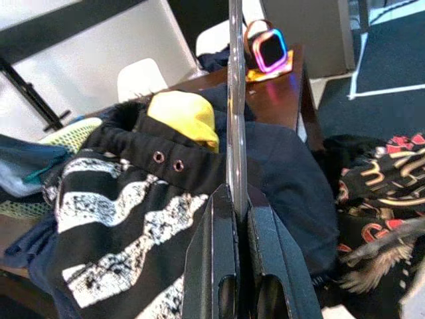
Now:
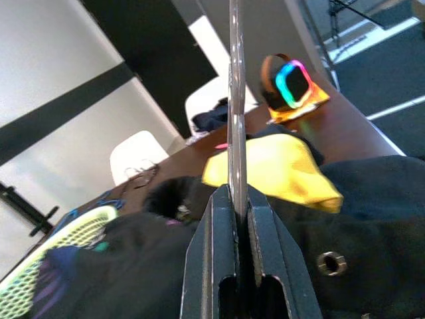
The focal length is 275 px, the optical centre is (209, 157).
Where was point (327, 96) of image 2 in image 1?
[291, 68]
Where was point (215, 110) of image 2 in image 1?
[221, 53]
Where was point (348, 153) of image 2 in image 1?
[273, 119]
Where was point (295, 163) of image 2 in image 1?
[199, 115]
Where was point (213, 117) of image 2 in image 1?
[216, 60]
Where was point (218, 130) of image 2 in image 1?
[208, 75]
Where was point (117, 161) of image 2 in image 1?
[123, 82]
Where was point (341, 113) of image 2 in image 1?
[290, 87]
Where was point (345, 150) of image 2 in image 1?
[273, 116]
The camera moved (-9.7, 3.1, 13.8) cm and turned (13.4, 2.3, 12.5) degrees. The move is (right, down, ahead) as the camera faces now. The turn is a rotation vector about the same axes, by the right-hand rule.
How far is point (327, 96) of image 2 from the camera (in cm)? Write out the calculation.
Match in image 1: (291, 68)
Lens distortion: small
Without the rotation = (291, 68) rotated by (-13.4, -2.3, -12.5) degrees = (262, 122)
Parallax in x = 262 - 327 = -65 px
Pixels from centre = 262 - 209 = 53 px
Depth = (focal length × move right - pixels from centre × move ahead) / parallax = (275 × (-9.7) - 53 × 13.8) / (-65) = (-2667.5 - 731.4) / (-65) = -3398.9 / (-65) = 52.3 cm
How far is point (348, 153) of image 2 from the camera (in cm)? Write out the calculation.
Match in image 1: (273, 119)
Lens distortion: small
Without the rotation = (273, 119) rotated by (-13.4, -2.3, -12.5) degrees = (258, 172)
Parallax in x = 258 - 348 = -90 px
Pixels from centre = 258 - 209 = 49 px
Depth = (focal length × move right - pixels from centre × move ahead) / parallax = (275 × (-9.7) - 49 × 13.8) / (-90) = (-2667.5 - 676.2) / (-90) = -3343.7 / (-90) = 37.2 cm
